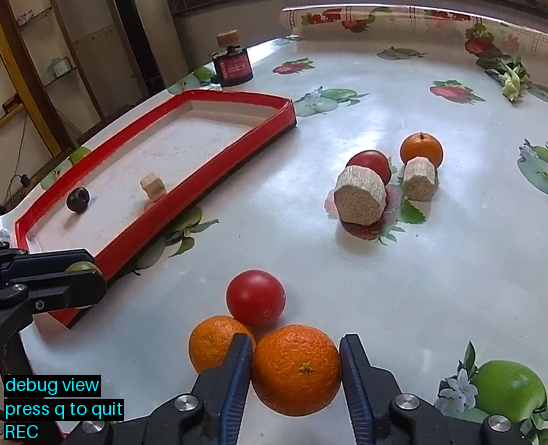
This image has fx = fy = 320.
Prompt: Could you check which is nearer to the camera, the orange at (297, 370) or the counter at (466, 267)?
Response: Between the counter at (466, 267) and the orange at (297, 370), the nearer to the camera turns out to be the orange.

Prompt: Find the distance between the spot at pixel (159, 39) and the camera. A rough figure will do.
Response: From the viewpoint of this photo, the spot at pixel (159, 39) is 1697 mm away.

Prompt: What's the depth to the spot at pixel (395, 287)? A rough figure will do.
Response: The camera sees the spot at pixel (395, 287) at a depth of 175 mm.

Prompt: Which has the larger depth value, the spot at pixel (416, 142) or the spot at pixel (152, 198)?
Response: Checking the spot at pixel (416, 142) against the spot at pixel (152, 198), the farther from the camera turns out to be the spot at pixel (152, 198).

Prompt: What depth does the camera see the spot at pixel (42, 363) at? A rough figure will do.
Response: Looking through the camera, the spot at pixel (42, 363) is about 184 mm away.

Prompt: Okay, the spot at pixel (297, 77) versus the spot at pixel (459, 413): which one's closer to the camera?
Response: For the spot at pixel (297, 77) versus the spot at pixel (459, 413), closer to the camera is the spot at pixel (459, 413).

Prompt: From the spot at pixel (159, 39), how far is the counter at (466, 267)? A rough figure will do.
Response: The 3D distance between the spot at pixel (159, 39) and the counter at (466, 267) comes to 2127 mm.

